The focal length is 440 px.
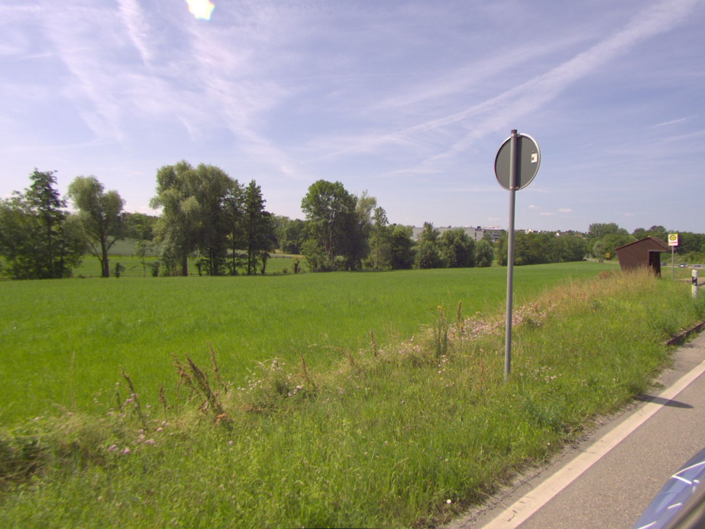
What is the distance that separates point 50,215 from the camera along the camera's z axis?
196ft

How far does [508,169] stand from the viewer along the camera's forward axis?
5.08m

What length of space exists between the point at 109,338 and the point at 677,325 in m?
11.6

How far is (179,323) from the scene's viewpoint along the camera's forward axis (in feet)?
42.4

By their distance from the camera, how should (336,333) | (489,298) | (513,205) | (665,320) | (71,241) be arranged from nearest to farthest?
(513,205), (665,320), (336,333), (489,298), (71,241)

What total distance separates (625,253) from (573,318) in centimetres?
2715

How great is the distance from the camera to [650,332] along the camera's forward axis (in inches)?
301

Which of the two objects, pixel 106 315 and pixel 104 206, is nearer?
pixel 106 315

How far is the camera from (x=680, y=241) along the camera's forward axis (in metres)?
27.2

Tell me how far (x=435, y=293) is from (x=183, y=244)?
56.0 metres

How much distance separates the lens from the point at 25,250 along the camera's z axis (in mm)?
57856

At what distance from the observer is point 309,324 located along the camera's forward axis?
12.9 m

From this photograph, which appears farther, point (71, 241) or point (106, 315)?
point (71, 241)

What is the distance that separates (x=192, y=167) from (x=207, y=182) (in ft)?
12.5

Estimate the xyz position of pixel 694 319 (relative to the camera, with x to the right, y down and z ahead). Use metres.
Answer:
(7.17, 1.10, 9.52)

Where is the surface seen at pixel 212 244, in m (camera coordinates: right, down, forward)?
(-25.04, -3.37, 76.67)

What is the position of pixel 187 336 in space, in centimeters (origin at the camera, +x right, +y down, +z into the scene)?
(-400, 166, 1042)

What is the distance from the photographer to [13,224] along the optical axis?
187 feet

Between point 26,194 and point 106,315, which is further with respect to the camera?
point 26,194

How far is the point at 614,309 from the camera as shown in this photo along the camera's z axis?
10.5m

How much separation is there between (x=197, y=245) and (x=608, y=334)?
242ft

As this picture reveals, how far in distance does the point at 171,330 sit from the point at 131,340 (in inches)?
46.8

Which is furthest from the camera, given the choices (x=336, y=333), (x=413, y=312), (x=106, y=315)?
(x=413, y=312)
